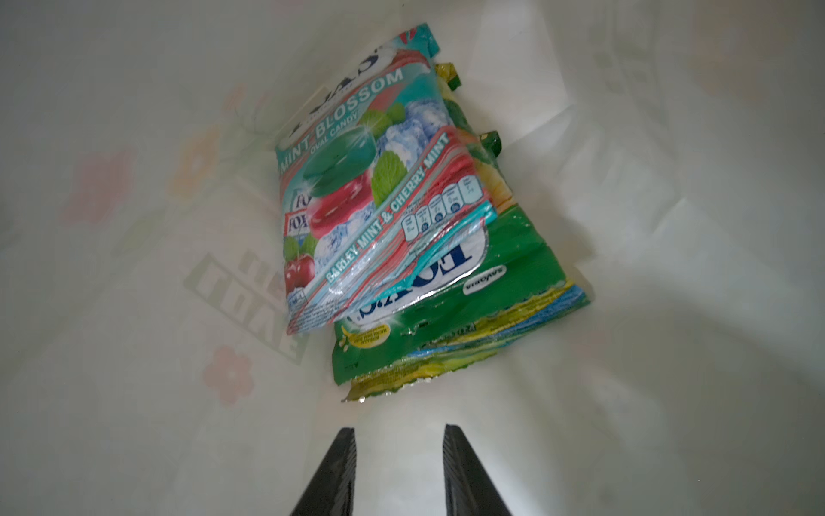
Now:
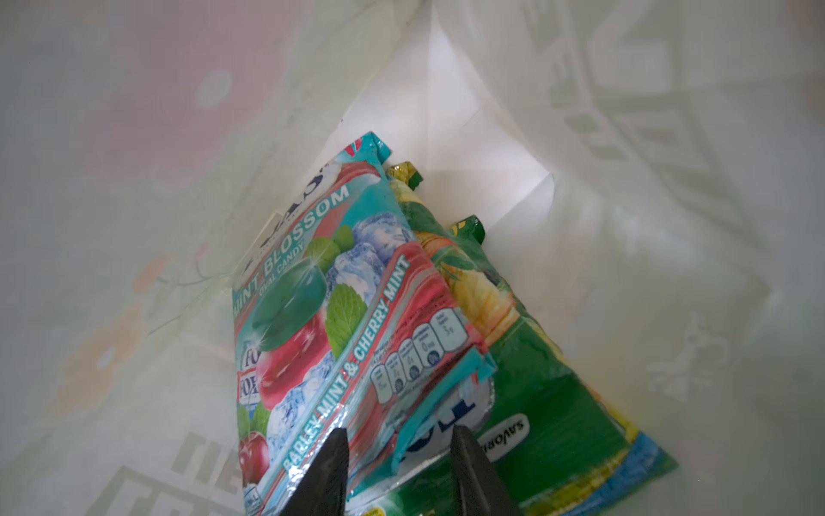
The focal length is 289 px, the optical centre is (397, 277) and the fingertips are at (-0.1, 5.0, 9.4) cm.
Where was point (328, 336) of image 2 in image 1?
[372, 190]
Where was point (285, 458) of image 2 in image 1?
[327, 272]
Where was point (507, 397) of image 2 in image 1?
[496, 253]
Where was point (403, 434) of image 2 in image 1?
[422, 258]
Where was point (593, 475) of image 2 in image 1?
[539, 303]
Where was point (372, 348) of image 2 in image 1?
[406, 203]
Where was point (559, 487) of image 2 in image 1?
[515, 308]
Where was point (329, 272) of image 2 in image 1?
[380, 140]
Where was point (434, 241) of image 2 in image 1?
[464, 136]
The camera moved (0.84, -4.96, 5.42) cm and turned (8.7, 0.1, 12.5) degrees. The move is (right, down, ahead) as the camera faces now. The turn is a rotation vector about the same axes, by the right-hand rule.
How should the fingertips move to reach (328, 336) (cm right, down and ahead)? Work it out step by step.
Match in image 1: (372, 190)
Lens distortion: small, but non-square pixels can throw off triangulation
Estimated depth ≈ 13.1 cm
Right of the camera ≈ -3.1 cm
Down from the camera ≈ 2.5 cm
Offset = (right, down, depth) - fingertips = (-3.1, 2.5, 13.1) - (-0.1, 5.0, 9.4) = (-3.0, -2.5, 3.7) cm
Would closing now pinch that exact spot? no
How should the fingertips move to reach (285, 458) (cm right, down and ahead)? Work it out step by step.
Match in image 1: (327, 272)
Lens distortion: small, but non-square pixels can throw off triangulation
Estimated depth ≈ 12.5 cm
Right of the camera ≈ -4.8 cm
Down from the camera ≈ 7.3 cm
Offset = (right, down, depth) - fingertips = (-4.8, 7.3, 12.5) - (-0.1, 5.0, 9.4) = (-4.7, 2.3, 3.1) cm
Would closing now pinch that exact spot? no
